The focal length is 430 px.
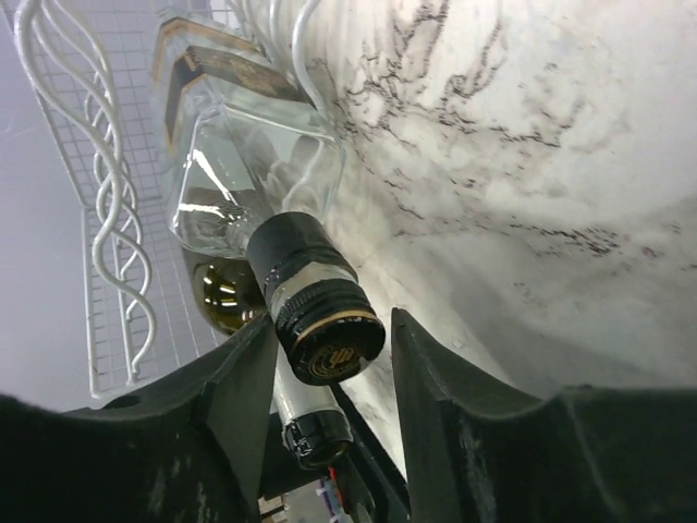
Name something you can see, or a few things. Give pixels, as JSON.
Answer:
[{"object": "clear bottle", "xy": [234, 185]}, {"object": "rack", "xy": [114, 218]}]

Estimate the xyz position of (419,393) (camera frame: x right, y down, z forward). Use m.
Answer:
(0.015, 0.028, 0.094)

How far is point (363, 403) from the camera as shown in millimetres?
272

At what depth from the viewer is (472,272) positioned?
140 millimetres

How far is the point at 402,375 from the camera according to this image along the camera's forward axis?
123 millimetres

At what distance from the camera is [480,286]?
0.137 metres

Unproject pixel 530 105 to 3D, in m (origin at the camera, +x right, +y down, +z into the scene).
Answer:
(0.044, -0.039, 0.104)

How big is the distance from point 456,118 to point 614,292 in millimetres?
68

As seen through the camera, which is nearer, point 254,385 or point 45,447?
point 45,447

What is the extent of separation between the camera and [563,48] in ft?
0.304

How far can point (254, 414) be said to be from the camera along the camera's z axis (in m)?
0.111

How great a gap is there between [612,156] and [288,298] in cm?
8.6

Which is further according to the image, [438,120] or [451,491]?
[438,120]

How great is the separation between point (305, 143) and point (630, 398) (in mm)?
153

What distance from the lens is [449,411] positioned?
0.225ft

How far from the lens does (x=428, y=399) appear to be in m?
0.084

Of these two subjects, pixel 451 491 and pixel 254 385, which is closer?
pixel 451 491

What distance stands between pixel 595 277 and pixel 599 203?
0.057 ft
